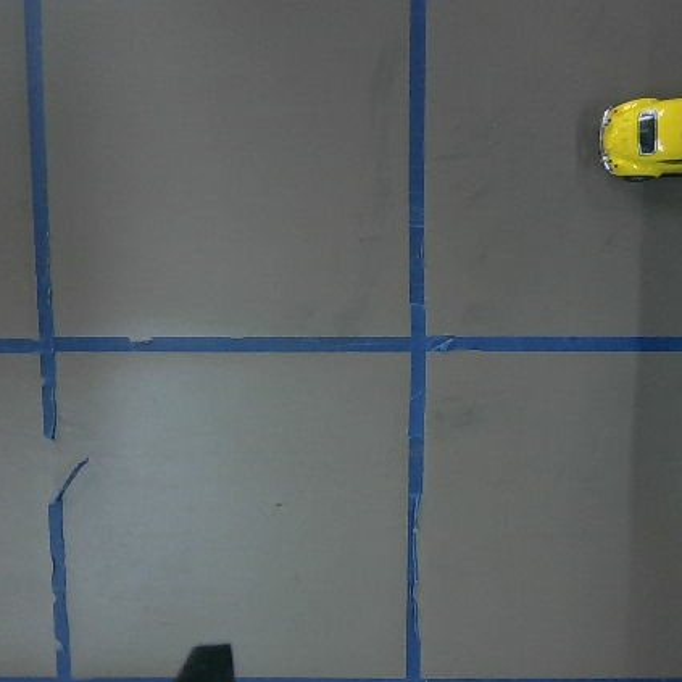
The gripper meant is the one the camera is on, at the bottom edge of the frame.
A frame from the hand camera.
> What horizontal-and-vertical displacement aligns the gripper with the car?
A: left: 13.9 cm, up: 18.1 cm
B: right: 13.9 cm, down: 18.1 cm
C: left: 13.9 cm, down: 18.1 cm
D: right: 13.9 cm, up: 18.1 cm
D
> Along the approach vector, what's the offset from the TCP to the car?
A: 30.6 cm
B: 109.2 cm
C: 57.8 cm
A
